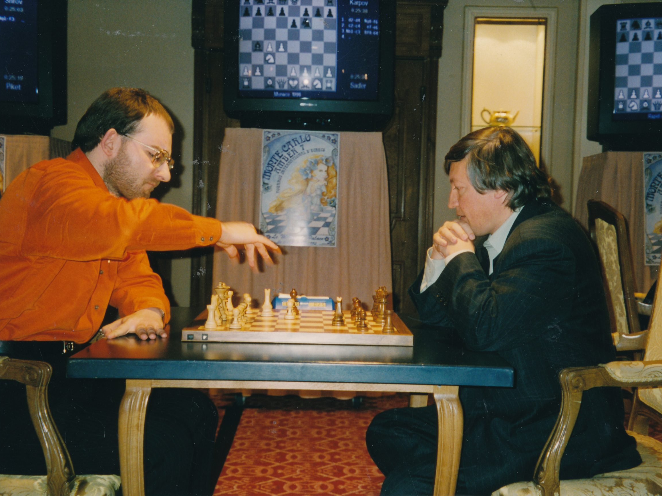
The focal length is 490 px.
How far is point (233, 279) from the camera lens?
325cm

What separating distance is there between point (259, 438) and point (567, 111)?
10.6ft

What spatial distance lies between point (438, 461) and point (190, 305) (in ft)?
9.86

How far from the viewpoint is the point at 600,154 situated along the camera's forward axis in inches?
133

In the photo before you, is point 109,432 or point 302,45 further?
point 302,45

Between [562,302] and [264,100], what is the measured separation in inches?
95.7

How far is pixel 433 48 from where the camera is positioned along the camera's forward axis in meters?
3.69

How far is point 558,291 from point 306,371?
0.67 metres

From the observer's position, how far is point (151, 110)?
1720 millimetres

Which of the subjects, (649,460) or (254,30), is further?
(254,30)

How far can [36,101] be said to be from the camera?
122 inches

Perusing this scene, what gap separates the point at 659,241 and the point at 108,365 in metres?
3.47

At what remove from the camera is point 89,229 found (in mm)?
1336

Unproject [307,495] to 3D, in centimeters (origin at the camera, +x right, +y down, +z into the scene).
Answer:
(-10, 103, 205)

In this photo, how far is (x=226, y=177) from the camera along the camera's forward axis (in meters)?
3.26

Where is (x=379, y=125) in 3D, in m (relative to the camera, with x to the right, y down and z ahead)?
(0.35, -0.88, 3.51)

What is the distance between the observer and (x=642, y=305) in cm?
265

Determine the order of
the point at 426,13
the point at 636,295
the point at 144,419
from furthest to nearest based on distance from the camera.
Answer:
the point at 426,13, the point at 636,295, the point at 144,419

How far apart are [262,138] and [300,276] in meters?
0.94

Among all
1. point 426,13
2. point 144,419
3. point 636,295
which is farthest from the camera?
point 426,13

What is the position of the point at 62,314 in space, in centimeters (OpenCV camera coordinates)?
(-80, 20, 148)

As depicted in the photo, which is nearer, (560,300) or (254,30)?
(560,300)

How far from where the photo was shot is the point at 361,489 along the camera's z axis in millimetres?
2132
